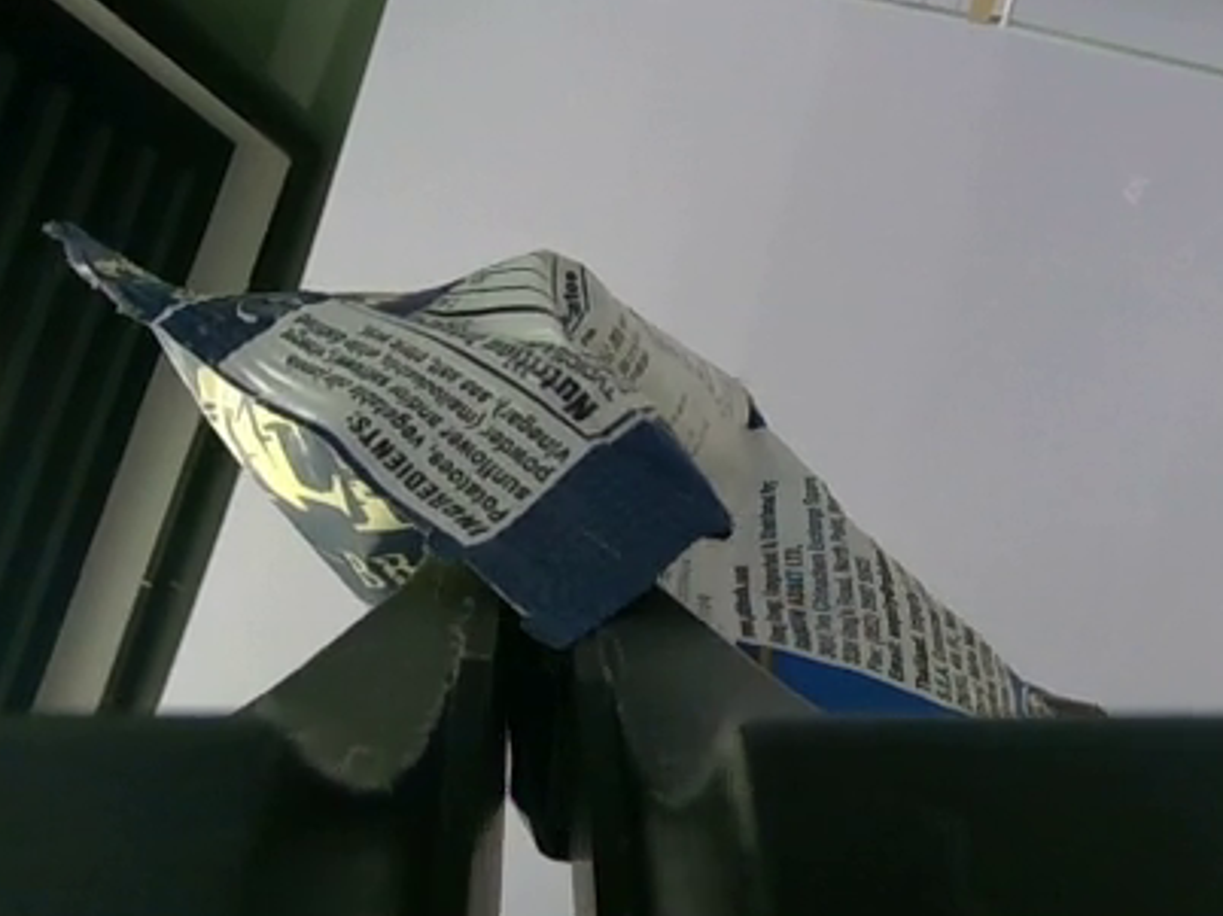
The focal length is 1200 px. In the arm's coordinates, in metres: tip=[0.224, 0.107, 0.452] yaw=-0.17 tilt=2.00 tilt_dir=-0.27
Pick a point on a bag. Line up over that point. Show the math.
Bag: pixel (497, 421)
Where the gripper would land: (849, 609)
Gap right in the picture: about -0.014 m
Gap up in the picture: about -0.031 m (as if seen from straight overhead; perspective puts the point's pixel above the landing spot)
Picture right, in the arm's axes = (cos(yaw), sin(yaw)) = (cos(-0.17), sin(-0.17)) = (0.986, -0.169)
Picture up, in the arm's axes = (-sin(yaw), cos(yaw)) = (0.169, 0.986)
Move = gap right * picture right + gap up * picture up = -0.014 * (0.986, -0.169) + (-0.031) * (0.169, 0.986) = (-0.019, -0.028) m
Target = tip + move = (0.224, 0.107) + (-0.019, -0.028) = (0.205, 0.079) m
Distance to move = sqrt((-0.019)^2 + (-0.028)^2) = 0.034 m
Lined up to begin with (within 0.02 m)? 0.034 >= 0.02, so no
